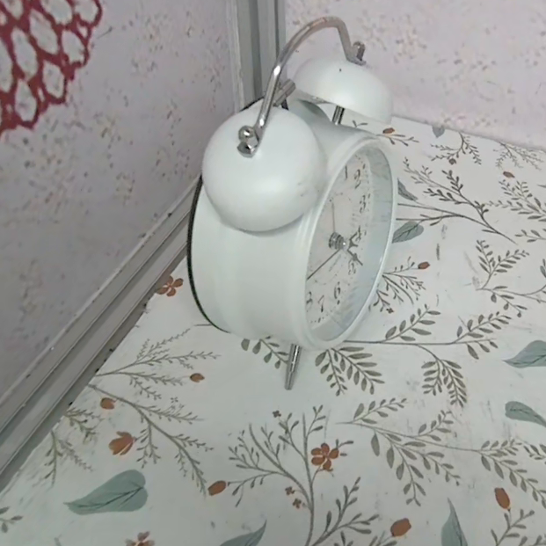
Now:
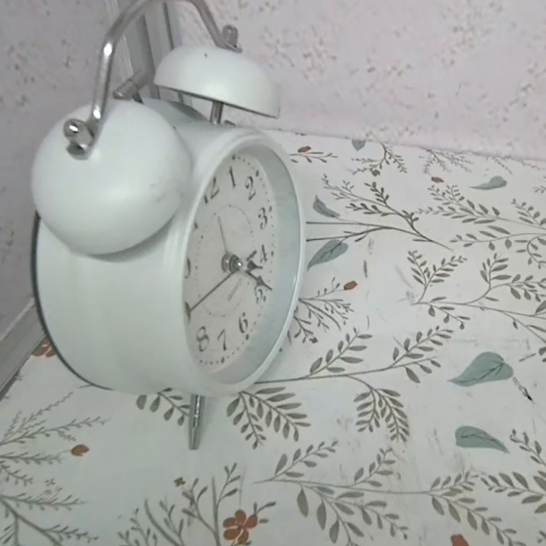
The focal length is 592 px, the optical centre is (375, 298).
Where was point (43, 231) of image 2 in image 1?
[203, 204]
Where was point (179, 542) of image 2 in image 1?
[276, 461]
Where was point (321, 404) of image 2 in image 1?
[394, 366]
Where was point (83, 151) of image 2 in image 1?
[250, 151]
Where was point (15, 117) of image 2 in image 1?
[148, 81]
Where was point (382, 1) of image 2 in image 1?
out of view
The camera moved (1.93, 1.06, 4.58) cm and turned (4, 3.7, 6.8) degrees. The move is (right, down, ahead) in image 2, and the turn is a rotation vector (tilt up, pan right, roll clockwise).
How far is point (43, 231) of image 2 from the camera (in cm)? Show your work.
Same point in image 1: (203, 204)
Lens distortion: small, but non-square pixels can throw off triangulation
Depth ≈ 19.2 cm
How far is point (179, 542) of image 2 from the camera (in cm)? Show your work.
Same point in image 1: (276, 461)
Lens distortion: small, but non-square pixels can throw off triangulation
Depth ≈ 21.8 cm
